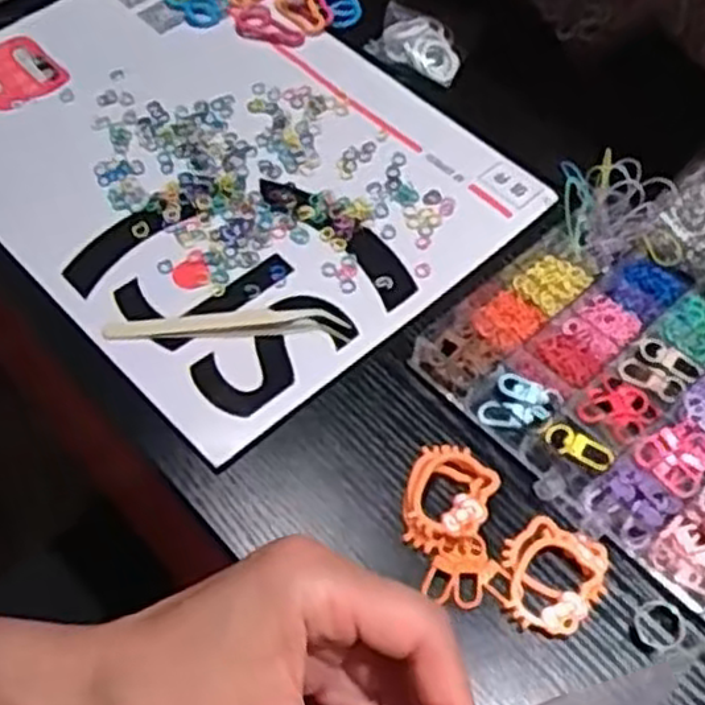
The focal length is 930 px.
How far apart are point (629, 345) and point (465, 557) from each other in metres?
0.140

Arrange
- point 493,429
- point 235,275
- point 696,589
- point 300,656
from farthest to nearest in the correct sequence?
1. point 235,275
2. point 493,429
3. point 696,589
4. point 300,656

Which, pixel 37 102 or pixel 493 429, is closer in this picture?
pixel 493 429

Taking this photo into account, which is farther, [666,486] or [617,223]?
[617,223]

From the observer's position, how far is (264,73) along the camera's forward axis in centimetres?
56.6

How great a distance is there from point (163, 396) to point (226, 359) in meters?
0.036

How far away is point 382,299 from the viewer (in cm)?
48.1

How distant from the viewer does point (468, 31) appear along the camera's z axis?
61.2 centimetres

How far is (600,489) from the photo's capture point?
414mm

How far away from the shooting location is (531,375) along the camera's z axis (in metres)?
0.447

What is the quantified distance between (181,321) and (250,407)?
0.193ft

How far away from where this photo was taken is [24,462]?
93.7 centimetres

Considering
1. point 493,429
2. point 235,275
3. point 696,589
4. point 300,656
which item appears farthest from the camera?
point 235,275

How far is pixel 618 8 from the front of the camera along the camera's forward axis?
579 mm

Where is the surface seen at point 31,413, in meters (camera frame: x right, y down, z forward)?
(-0.338, 0.065, 0.956)

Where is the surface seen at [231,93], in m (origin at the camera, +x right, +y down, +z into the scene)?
(-0.072, -0.153, 0.555)

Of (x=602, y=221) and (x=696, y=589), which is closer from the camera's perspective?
(x=696, y=589)

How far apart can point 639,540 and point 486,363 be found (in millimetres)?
106

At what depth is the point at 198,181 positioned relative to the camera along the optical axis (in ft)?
1.706

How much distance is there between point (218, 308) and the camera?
470 millimetres

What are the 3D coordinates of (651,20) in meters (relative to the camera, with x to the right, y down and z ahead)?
(0.177, -0.197, 0.574)

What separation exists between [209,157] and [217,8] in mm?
129

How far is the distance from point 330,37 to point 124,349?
0.256m
